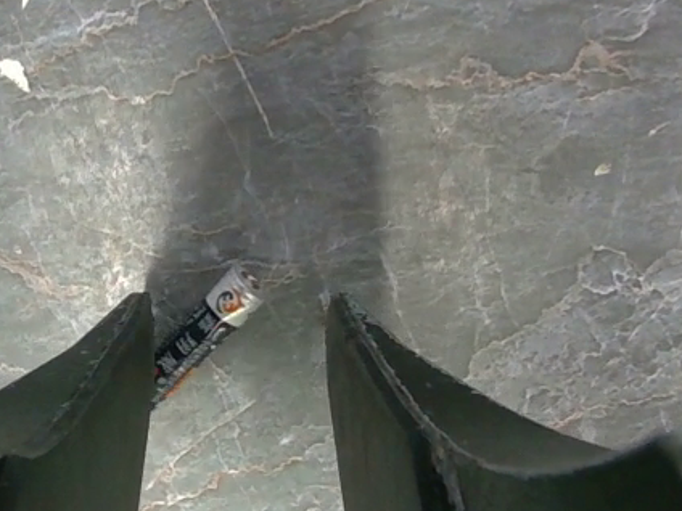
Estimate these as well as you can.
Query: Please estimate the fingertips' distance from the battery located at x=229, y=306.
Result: about 5 mm
